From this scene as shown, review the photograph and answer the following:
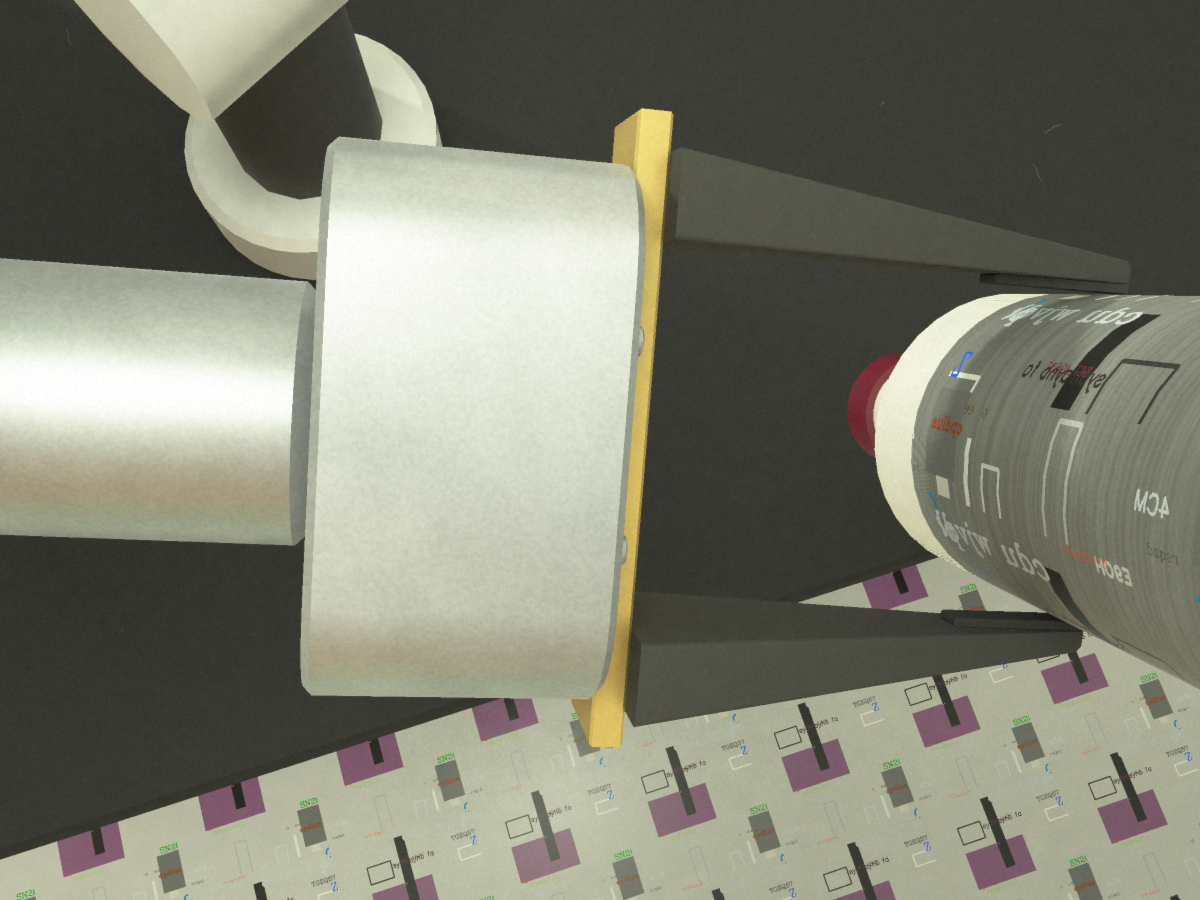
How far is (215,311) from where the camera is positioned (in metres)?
0.181

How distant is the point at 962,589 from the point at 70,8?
110.4 cm

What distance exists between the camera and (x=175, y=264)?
0.507m

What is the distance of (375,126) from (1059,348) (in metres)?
0.339

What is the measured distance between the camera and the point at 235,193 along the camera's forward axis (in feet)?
1.567

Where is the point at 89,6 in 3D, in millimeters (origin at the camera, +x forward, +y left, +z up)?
(376, 164, 142)

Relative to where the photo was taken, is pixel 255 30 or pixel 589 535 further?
pixel 255 30

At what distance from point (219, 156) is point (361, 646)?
358mm

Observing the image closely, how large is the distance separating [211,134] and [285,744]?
9.80 inches

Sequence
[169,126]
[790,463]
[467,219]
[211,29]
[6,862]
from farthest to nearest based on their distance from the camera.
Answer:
[6,862], [169,126], [790,463], [211,29], [467,219]

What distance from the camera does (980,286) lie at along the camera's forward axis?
50.6 cm

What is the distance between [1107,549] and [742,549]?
11.86 inches

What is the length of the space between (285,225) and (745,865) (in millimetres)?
1000

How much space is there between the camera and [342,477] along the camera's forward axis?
176 millimetres

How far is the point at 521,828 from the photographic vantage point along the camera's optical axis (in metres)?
1.276

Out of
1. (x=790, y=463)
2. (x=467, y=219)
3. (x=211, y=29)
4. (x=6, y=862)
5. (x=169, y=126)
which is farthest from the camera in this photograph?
(x=6, y=862)

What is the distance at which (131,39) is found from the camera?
36.8 cm

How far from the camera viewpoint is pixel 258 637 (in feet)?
1.524

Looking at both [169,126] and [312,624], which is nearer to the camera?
[312,624]

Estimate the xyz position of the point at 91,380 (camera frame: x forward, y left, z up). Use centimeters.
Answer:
(17.3, 7.5, 1.0)

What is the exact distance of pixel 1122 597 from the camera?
0.175 meters

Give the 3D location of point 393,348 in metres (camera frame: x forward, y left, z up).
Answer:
(0.174, 0.031, 0.015)
